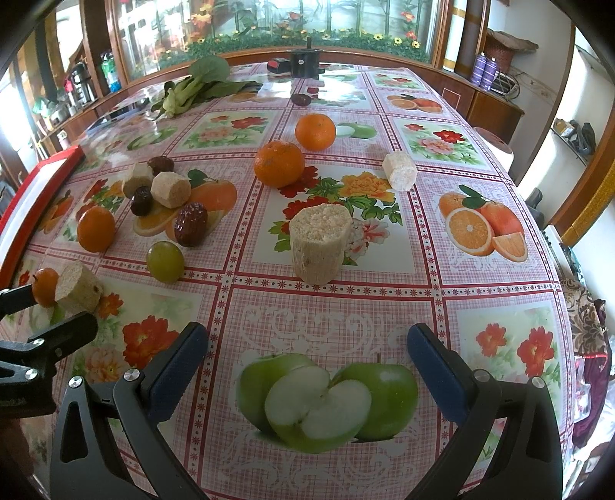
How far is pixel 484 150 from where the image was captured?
20.4 centimetres

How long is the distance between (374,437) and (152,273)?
146 mm

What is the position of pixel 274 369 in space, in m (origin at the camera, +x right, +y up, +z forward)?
(-0.015, -0.053, 0.102)

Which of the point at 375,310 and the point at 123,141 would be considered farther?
the point at 123,141

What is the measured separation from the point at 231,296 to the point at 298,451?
87 mm

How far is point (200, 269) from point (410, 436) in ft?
0.480

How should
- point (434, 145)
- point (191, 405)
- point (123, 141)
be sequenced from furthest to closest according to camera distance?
1. point (123, 141)
2. point (434, 145)
3. point (191, 405)

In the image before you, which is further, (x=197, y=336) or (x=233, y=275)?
(x=233, y=275)

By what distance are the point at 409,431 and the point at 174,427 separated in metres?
0.114

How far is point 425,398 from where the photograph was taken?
9.0cm

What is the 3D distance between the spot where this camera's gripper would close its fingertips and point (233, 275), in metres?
0.050

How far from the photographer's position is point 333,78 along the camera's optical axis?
1.169ft

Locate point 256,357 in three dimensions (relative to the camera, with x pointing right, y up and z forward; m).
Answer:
(-0.024, -0.048, 0.105)

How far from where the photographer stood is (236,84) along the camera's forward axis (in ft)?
1.028

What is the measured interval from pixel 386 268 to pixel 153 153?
265 millimetres

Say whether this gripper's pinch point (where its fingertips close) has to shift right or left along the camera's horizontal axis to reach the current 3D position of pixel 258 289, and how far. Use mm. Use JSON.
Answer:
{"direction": "left", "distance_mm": 26}

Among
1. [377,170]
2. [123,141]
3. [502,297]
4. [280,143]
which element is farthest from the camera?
[123,141]

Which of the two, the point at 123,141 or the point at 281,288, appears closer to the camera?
the point at 281,288

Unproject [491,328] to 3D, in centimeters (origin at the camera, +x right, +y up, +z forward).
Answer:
(11.0, -4.3, 10.4)

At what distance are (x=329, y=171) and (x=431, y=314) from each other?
131 millimetres

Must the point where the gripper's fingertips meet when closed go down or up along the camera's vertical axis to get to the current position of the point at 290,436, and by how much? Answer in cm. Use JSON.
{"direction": "down", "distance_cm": 4.4}

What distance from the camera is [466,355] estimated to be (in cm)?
9.8

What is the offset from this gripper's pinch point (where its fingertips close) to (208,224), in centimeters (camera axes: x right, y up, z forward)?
(-6.8, 5.8, 2.2)

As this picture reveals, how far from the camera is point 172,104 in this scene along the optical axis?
25.1 centimetres

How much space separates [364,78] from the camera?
1.134ft

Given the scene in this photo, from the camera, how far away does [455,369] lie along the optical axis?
0.217ft

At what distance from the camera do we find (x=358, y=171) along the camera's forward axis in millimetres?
182
